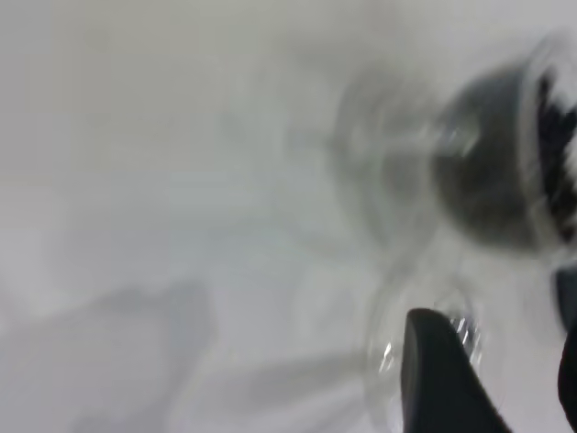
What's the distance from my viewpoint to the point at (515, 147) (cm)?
19.5
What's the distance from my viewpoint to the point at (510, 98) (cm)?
20.0
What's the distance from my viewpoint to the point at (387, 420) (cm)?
26.3
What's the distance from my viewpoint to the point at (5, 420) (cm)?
15.7
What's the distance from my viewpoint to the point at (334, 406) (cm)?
24.1
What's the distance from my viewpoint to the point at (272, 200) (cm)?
22.4
